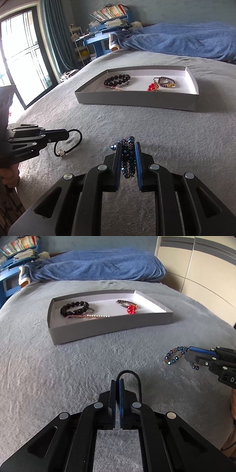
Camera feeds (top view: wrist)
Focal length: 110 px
Prompt: Let me check the distance from the surface at 170,103 to the surface at 203,132.
Response: 0.081 metres

Prompt: For this image, determine the depth of the surface at 148,113.
Response: 0.205 metres

Prompt: What's the range from the camera to the surface at 42,139?
Response: 0.138 metres

Prompt: Using depth, how far is the surface at 34,130 from the surface at 134,36?
Response: 1.136 metres

Prompt: Find the depth of the surface at 134,36.
Response: 0.880 metres

Prompt: the surface at 203,132 vs the surface at 170,103, which is further away
Response: The surface at 170,103

Prompt: If you stretched a string from the surface at 158,133 straight to the surface at 42,139, how long would it be?
Response: 0.178 metres

